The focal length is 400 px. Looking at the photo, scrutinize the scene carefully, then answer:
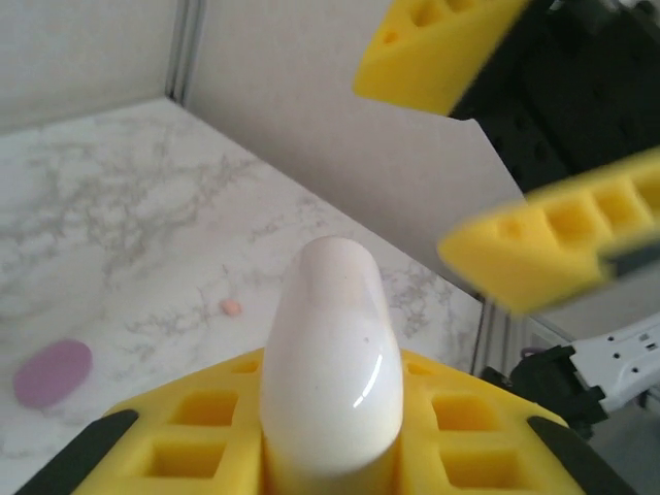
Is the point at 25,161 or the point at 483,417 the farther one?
the point at 25,161

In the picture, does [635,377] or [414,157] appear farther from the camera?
[414,157]

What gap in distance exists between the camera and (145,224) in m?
0.519

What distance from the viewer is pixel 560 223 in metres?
0.102

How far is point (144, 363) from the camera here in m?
0.391

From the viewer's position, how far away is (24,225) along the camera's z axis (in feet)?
1.462

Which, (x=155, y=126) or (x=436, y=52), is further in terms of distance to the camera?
(x=155, y=126)

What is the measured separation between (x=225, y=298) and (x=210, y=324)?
0.042 meters

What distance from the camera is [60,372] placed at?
331 mm

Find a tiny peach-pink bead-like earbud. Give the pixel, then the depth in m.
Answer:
[231, 307], 0.475 m

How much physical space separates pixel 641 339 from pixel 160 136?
705mm

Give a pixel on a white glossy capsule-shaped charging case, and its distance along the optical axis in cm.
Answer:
(330, 350), 5.4 cm

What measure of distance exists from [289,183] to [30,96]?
0.403 m

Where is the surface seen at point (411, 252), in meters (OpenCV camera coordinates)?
(0.164, 0.011, 0.786)

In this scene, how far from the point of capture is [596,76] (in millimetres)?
136

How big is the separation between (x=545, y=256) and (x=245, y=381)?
75 millimetres

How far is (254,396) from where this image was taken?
0.215 feet

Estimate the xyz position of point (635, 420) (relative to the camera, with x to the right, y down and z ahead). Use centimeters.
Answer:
(43.8, 24.7, 56.7)

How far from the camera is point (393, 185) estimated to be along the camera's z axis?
2.423 feet
